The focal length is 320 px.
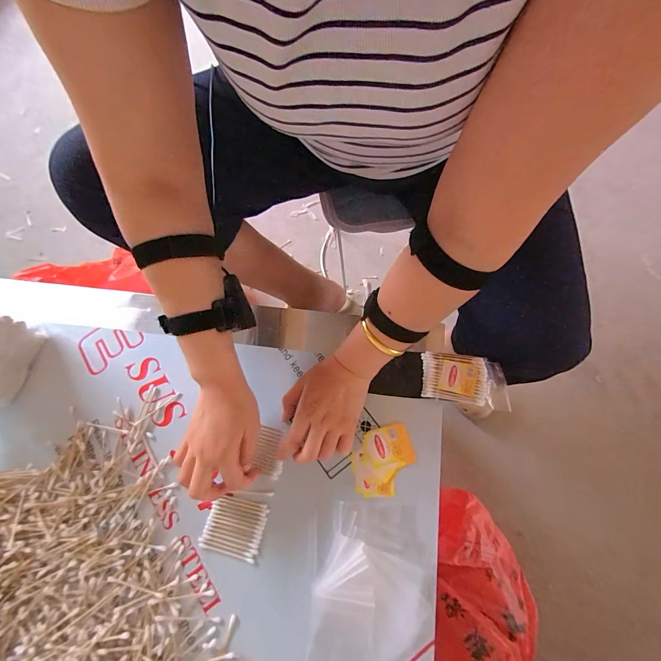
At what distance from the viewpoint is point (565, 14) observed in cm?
14.5

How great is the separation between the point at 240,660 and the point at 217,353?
1.112ft

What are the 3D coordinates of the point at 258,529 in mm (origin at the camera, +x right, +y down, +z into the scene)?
(-87, 241, 384)

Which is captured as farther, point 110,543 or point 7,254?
point 7,254

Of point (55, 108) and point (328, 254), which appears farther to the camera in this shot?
point (55, 108)

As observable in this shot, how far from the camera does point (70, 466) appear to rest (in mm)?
419

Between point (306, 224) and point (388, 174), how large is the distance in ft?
2.276

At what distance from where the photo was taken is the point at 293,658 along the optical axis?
34.9 centimetres

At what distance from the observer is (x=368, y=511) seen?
1.252 ft

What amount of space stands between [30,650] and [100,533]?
4.68 inches

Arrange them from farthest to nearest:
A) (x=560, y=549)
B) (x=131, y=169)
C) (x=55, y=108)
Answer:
(x=55, y=108)
(x=560, y=549)
(x=131, y=169)

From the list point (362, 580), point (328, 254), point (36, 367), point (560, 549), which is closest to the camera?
point (362, 580)

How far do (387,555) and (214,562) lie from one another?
0.207 metres

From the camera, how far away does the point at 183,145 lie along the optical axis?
283mm

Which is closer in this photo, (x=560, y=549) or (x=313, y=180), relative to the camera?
(x=313, y=180)

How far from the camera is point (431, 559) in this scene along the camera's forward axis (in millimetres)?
358

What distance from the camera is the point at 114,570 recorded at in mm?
380

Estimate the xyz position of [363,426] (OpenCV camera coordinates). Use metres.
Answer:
(0.043, 0.125, 0.412)

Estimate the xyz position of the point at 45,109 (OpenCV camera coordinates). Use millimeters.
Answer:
(-1284, -994, 1425)

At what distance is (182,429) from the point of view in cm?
43.4

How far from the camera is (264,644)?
35.3 cm

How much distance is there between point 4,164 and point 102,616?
1.707 meters

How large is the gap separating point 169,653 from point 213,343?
0.350 meters
